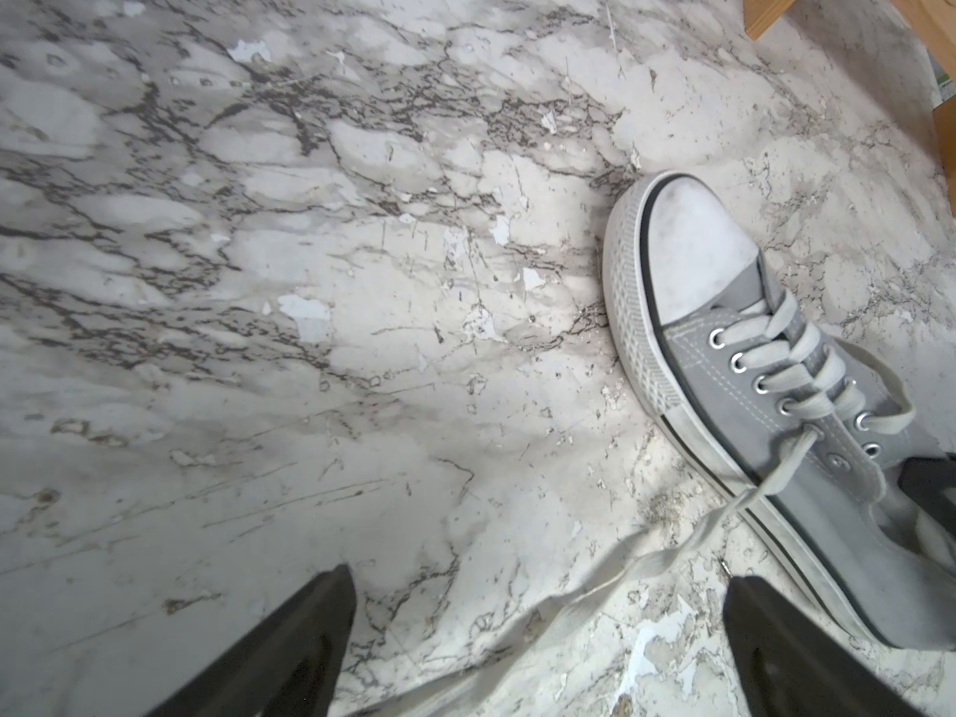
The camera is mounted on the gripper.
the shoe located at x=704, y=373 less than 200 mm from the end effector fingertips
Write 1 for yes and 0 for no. 1
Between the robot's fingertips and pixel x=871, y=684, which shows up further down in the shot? pixel x=871, y=684
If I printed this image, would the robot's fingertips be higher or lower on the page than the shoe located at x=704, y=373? lower
